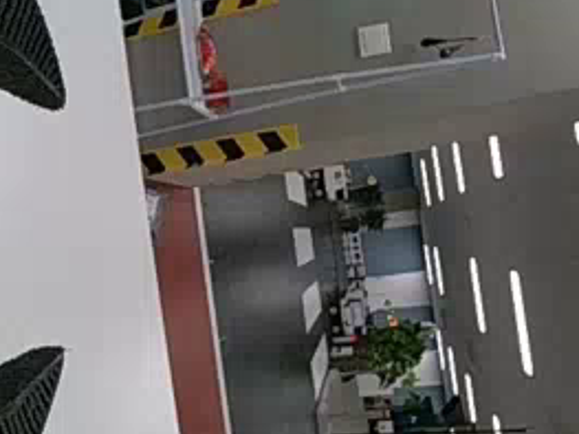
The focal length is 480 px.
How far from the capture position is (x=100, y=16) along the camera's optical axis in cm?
46.9

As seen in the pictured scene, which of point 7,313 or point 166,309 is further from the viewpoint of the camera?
point 166,309

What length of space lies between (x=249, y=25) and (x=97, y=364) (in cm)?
194.2

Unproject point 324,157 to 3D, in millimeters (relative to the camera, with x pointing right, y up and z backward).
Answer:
(174, 302, -2464)

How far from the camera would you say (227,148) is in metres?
2.094

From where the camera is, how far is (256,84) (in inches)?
81.10

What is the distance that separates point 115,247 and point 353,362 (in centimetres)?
848.0

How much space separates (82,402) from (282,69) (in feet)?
6.089

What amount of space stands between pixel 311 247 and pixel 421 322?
2.610 metres

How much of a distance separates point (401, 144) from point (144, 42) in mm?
1323

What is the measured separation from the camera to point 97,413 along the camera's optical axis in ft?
1.234

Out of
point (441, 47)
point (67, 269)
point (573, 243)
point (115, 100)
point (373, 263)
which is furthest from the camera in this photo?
point (373, 263)

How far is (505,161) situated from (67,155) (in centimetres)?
607.8

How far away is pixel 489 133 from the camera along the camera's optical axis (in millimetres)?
2491

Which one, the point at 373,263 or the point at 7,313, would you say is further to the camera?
the point at 373,263

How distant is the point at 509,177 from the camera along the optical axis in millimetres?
5704

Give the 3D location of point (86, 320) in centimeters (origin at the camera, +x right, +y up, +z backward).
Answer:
(-16.7, -8.5, -37.9)

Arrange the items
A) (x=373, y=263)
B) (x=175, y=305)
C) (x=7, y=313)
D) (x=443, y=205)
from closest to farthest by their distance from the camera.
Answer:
(x=7, y=313) < (x=175, y=305) < (x=443, y=205) < (x=373, y=263)

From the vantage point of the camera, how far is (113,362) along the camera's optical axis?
0.409 metres

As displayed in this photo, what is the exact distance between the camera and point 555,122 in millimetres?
2474

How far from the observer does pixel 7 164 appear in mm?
313

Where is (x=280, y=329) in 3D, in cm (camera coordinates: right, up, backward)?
(-10.1, -117.9, -499.2)

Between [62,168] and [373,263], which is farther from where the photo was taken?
[373,263]
